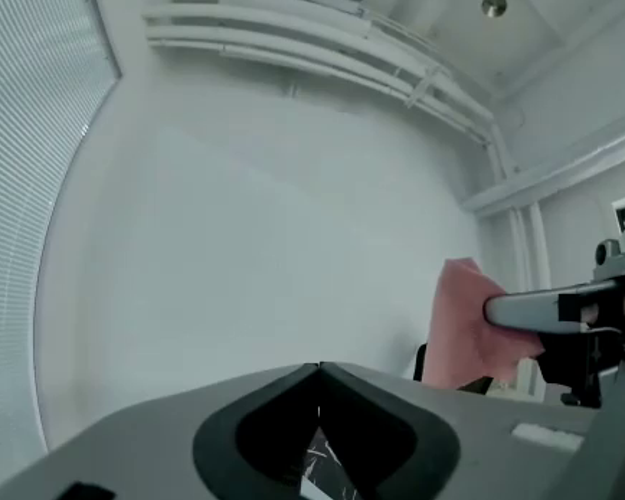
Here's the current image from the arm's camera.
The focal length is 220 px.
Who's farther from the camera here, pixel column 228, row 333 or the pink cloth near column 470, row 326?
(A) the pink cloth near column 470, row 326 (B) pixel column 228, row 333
(B)
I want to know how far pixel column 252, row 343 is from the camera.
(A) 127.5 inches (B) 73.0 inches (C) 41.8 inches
(C)
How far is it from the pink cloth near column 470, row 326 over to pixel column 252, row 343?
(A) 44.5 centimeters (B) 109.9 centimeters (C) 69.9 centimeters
(B)
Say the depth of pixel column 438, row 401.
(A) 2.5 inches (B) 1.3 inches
(A)
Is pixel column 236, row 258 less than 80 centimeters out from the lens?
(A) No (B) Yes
(A)
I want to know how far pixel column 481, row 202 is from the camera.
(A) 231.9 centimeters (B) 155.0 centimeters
(B)
